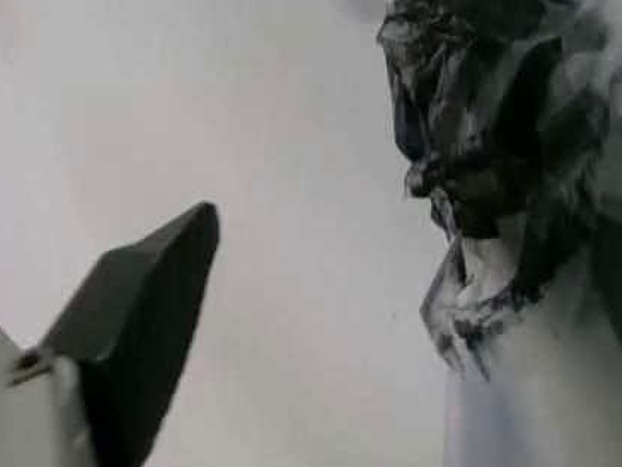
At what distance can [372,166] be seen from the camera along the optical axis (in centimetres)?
23.9

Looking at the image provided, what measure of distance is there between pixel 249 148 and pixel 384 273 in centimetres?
9.5

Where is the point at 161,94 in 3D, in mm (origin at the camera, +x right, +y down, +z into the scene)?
(-93, -65, 308)

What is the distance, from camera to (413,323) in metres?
0.276

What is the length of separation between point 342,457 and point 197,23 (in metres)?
0.277

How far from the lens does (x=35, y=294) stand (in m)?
0.632

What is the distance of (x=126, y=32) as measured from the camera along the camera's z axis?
297mm

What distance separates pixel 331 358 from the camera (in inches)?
13.41

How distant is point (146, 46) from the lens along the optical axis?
0.294m

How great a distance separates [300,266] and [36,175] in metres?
0.303

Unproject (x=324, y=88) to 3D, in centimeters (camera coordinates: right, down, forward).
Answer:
(0.6, -5.2, 23.3)

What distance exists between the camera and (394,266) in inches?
10.36

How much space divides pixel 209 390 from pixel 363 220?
0.287m

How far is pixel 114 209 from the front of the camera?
16.39 inches

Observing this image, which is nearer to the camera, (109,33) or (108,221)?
(109,33)

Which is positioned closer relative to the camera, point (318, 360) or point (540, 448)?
point (540, 448)

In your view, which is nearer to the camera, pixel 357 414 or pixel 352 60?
pixel 352 60
